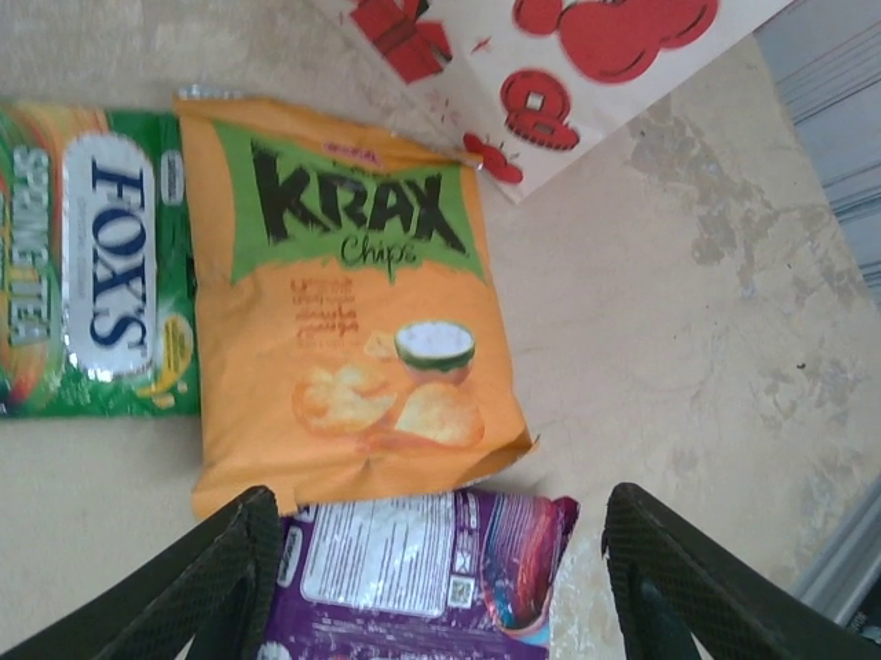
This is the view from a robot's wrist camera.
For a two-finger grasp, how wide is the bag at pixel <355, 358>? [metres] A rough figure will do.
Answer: 0.14 m.
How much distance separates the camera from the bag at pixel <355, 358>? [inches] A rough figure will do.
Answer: 9 in.
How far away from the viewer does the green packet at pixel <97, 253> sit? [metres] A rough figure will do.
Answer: 0.20 m.
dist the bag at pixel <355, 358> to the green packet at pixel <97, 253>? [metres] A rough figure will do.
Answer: 0.11 m.
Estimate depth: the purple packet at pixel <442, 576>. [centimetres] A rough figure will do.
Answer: 23 cm.
